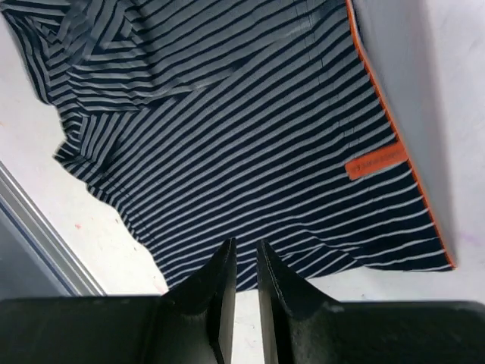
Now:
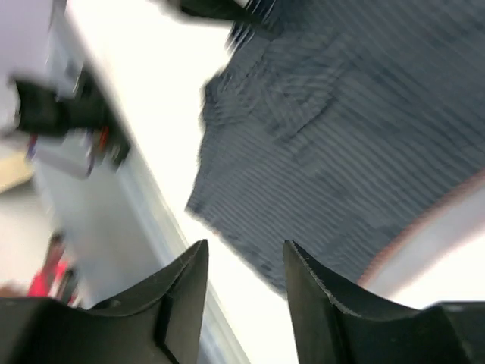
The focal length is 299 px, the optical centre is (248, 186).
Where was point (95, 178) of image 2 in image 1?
out of view
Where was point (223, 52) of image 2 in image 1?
out of view
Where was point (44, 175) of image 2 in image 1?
out of view
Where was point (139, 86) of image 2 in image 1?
out of view
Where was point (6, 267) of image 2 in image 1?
out of view
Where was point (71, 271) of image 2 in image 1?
out of view
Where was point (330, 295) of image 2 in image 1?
on the gripper
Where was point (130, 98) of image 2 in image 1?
out of view
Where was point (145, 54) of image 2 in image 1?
out of view
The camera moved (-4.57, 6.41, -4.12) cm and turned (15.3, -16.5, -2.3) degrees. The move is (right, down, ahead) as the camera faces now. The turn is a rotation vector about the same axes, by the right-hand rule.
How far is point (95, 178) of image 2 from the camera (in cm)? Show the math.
Same point in image 1: out of view, so can't triangulate
Estimated depth ≈ 59.4 cm
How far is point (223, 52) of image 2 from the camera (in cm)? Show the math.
Same point in image 1: out of view, so can't triangulate
Estimated depth ≈ 31.7 cm
